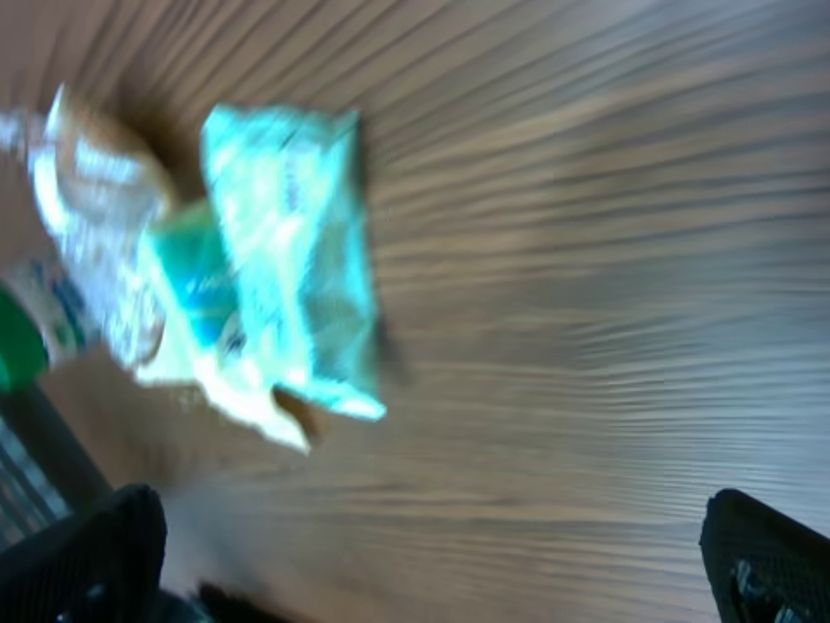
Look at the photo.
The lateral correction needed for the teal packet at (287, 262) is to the left.
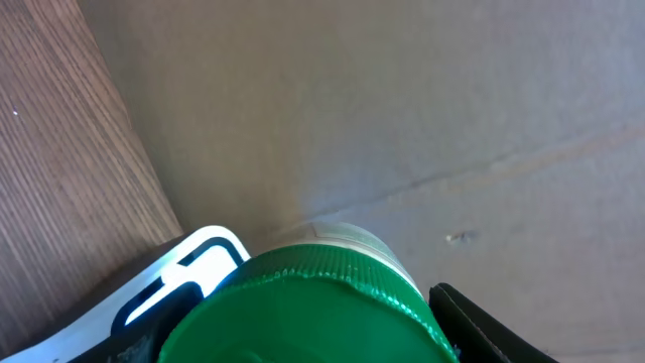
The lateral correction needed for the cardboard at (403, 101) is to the right.
